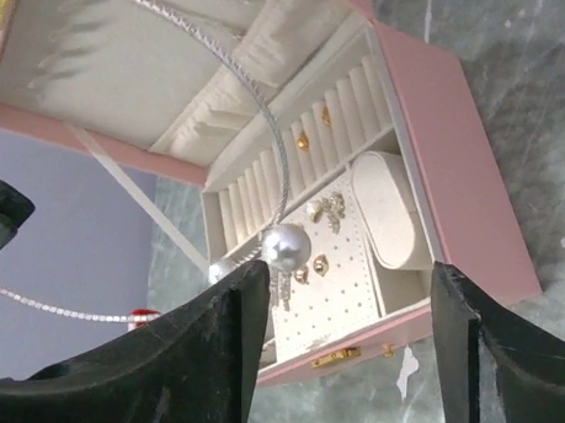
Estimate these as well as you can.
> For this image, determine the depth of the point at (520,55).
31.4 cm
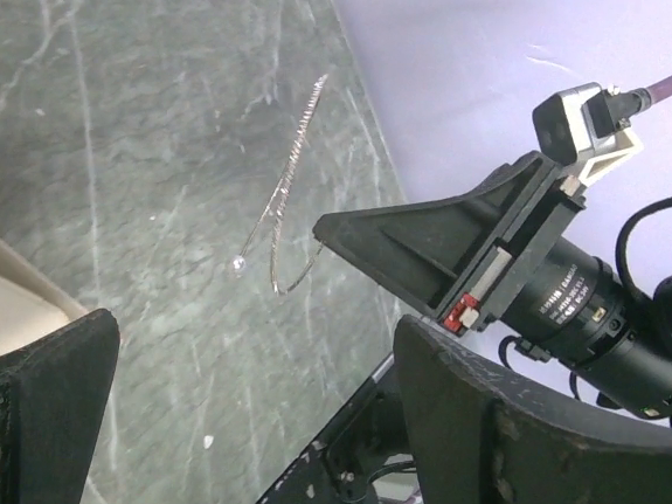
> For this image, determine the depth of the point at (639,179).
61.0 cm
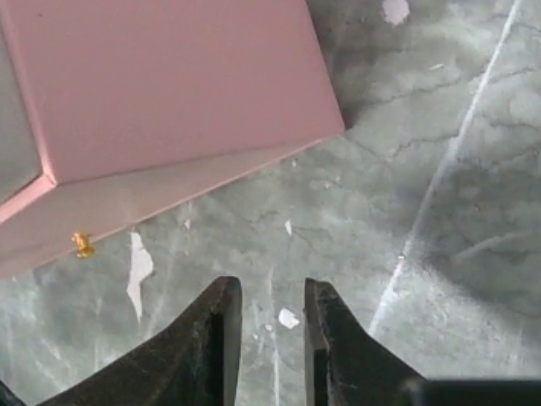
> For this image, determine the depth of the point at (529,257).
13.7 cm
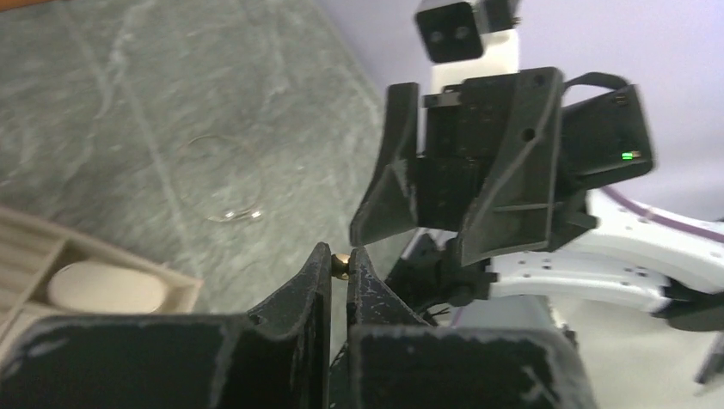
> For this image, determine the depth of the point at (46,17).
37.3 cm
